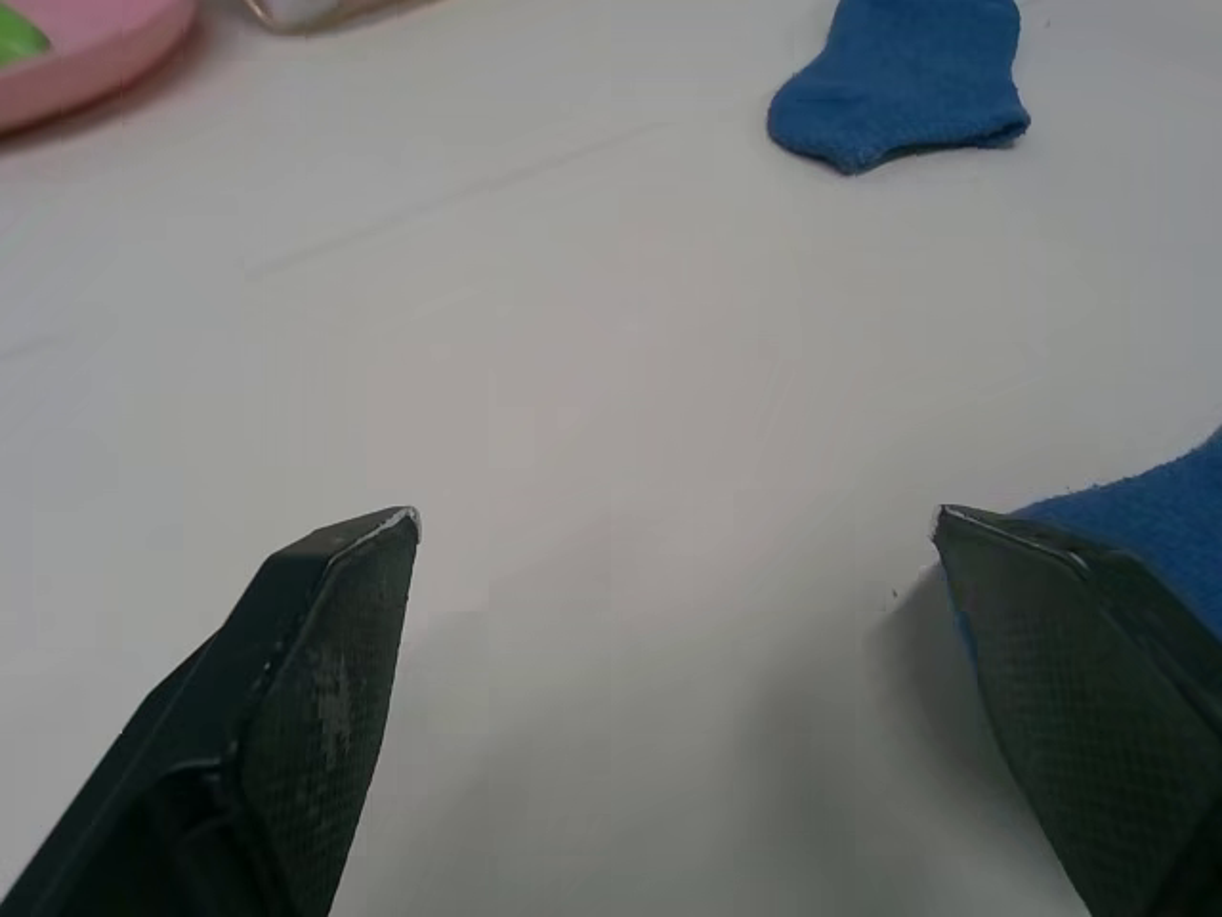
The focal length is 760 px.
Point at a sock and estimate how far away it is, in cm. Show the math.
Location: (909, 75)
Edges: (783, 86), (1014, 86)
Size in the image = 1014 - 783 = 231 px
Physical size ≈ 8.8 cm
Distance from the camera = focal length · physical size / size in the image = 760 · 8.8 / 231 = 29.0 cm
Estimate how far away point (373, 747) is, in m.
0.082
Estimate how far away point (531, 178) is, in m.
0.262
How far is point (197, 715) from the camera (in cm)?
5.8
